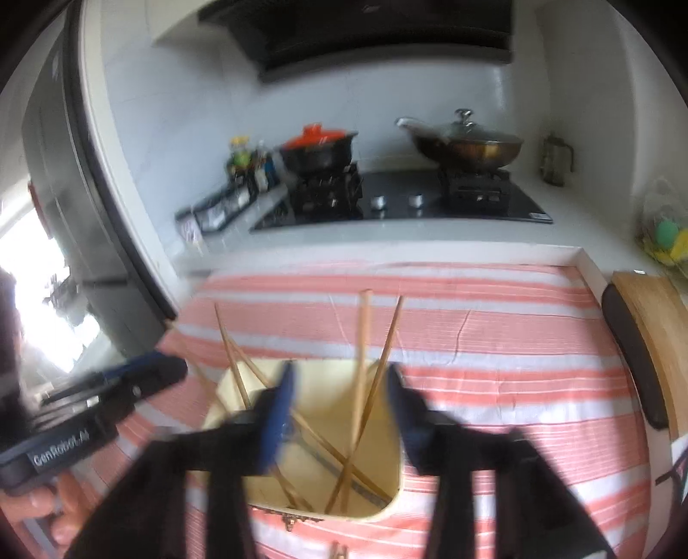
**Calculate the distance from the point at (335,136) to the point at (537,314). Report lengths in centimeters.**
About 61.4 cm

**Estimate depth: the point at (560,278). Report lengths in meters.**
About 0.377 m

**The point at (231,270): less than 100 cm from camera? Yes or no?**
Yes

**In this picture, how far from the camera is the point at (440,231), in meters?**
About 0.478 m

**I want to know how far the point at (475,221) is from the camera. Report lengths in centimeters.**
About 48.7 cm

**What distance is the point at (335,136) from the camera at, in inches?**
About 23.7 in

